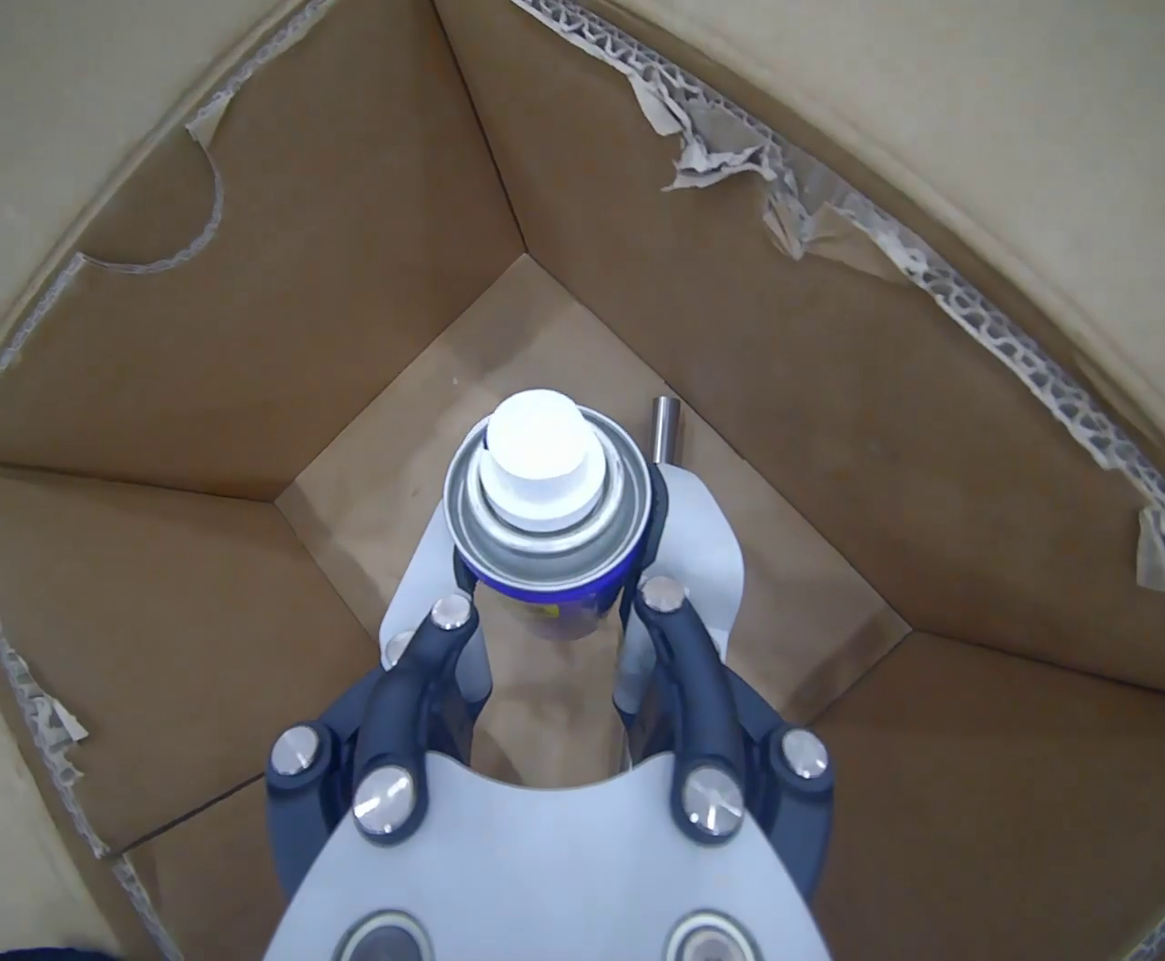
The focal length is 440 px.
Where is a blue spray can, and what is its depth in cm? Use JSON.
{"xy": [546, 511], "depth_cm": 8.0}
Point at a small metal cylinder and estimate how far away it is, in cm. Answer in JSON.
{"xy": [666, 429], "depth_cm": 22.0}
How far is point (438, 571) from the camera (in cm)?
9.7
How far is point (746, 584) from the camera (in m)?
0.217
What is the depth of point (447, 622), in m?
0.080
